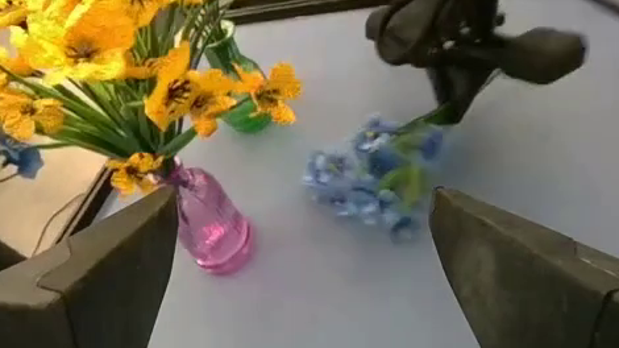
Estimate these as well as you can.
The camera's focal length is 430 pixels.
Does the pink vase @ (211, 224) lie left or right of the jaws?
My answer: left.

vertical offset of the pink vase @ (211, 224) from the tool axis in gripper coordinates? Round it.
Move 15 cm down.

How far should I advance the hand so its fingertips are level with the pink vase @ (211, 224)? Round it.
Close to 23 cm.

